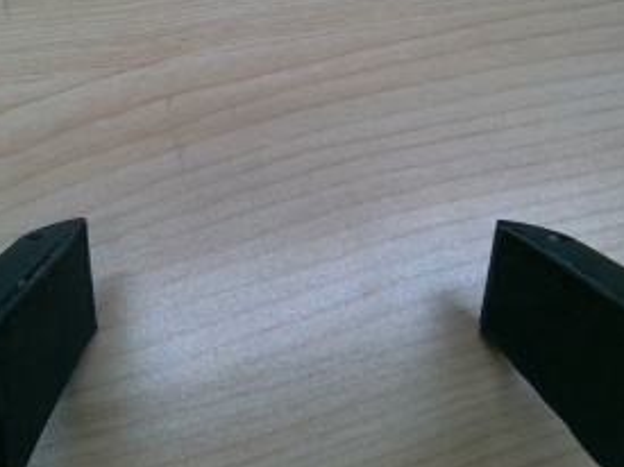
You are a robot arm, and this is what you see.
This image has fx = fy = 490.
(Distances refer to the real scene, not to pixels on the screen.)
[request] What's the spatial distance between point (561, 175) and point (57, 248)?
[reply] Around 118 mm
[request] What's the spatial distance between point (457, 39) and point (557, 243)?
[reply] Around 86 mm
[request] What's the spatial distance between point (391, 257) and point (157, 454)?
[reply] Around 64 mm
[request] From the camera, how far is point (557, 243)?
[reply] Around 85 mm
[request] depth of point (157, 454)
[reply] Around 92 mm
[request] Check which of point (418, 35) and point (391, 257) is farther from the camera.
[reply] Point (418, 35)
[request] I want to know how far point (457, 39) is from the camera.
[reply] Around 148 mm
